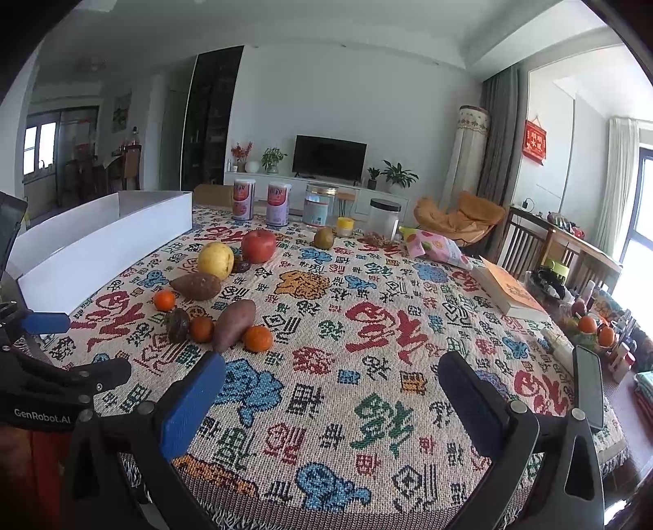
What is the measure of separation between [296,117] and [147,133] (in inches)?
106.06

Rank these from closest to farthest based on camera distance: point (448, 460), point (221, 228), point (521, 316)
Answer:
point (448, 460) < point (521, 316) < point (221, 228)

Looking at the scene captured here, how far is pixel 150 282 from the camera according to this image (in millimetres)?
342

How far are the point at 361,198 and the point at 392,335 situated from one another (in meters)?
2.694

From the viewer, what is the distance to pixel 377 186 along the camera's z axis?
283.2 cm

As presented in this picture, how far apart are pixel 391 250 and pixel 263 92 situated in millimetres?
3173

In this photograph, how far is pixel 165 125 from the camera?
3104 millimetres

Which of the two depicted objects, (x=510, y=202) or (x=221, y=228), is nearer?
(x=221, y=228)

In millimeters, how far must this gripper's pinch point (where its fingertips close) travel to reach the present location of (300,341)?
174

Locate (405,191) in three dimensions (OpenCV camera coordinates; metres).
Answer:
(0.910, -1.096, 2.814)

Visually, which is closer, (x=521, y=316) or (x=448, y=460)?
(x=448, y=460)

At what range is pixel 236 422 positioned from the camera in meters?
0.184

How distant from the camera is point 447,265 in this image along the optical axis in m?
0.613

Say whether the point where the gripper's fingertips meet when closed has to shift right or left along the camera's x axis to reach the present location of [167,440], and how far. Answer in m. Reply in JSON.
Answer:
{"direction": "left", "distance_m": 0.048}

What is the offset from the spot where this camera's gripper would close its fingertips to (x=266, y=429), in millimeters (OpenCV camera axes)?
(-56, 92, 56)

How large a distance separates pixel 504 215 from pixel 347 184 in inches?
72.13

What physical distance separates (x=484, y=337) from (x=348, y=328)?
0.229 metres

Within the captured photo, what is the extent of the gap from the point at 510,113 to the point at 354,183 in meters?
2.076

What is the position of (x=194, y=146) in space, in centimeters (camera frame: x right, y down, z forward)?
(-191.2, -189.6, 279.1)

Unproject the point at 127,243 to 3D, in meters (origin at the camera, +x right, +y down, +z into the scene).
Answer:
(-0.370, -0.070, 0.345)

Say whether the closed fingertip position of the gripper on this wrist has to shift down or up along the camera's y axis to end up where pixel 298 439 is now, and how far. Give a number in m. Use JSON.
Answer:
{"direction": "down", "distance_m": 0.098}

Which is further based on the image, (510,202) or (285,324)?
(510,202)

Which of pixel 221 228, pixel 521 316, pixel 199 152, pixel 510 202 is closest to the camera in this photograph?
pixel 521 316

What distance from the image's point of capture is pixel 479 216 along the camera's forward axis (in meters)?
2.030

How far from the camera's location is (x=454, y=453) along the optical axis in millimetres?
173

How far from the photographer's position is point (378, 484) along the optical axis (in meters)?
0.150

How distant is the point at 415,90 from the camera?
2273mm
